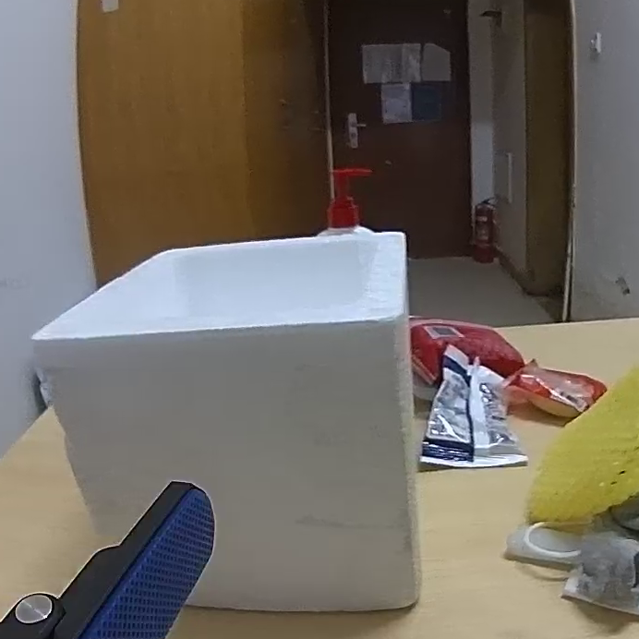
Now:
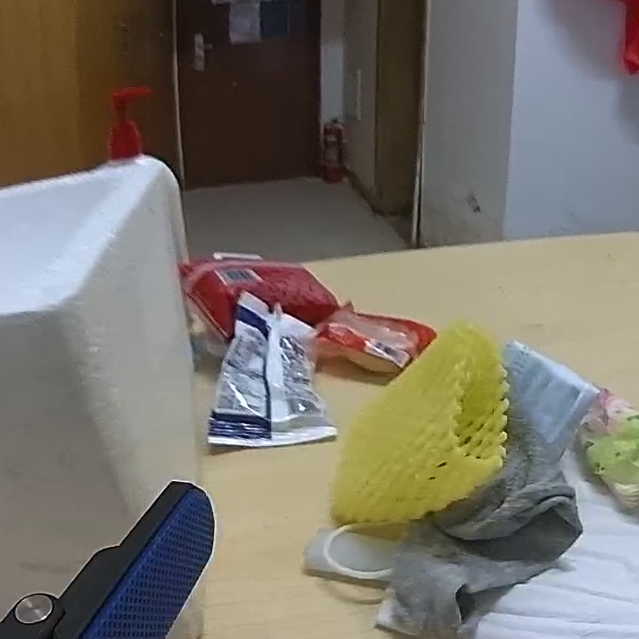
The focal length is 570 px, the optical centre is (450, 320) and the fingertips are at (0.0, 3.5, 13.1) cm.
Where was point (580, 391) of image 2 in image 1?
out of view
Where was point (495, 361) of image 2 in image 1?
out of view
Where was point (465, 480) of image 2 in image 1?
out of view
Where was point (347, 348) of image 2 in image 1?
[535, 395]
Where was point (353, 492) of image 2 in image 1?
[547, 497]
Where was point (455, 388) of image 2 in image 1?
out of view
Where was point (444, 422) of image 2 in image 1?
[633, 430]
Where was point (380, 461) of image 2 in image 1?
[573, 469]
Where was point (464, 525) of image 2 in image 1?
[636, 519]
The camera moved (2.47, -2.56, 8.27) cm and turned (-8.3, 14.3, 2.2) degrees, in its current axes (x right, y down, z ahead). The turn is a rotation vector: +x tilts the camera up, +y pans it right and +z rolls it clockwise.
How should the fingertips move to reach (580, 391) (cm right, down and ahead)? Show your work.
In image 1: out of view, so can't triangulate
Depth by eye ≈ 25.4 cm
Right of the camera ≈ 5.9 cm
Down from the camera ≈ 3.3 cm
Offset = (right, down, depth) − fingertips = (5.9, 3.3, 25.4) − (0.0, 3.5, 13.1) = (5.9, -0.2, 12.3) cm
Between the fingers? no
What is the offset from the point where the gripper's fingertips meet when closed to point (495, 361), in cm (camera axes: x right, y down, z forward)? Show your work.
In image 1: out of view, so can't triangulate
Depth by eye ≈ 22.0 cm
Right of the camera = (x − centre x) × depth / focal length = (495 − 450) × 22.0 / 570 = 1.7 cm
Down from the camera = (y − centre y) × depth / focal length = (361 − 320) × 22.0 / 570 = 1.6 cm
Offset = (right, down, depth) − fingertips = (1.7, 1.6, 22.0) − (0.0, 3.5, 13.1) = (1.7, -1.9, 8.9) cm
Between the fingers? no
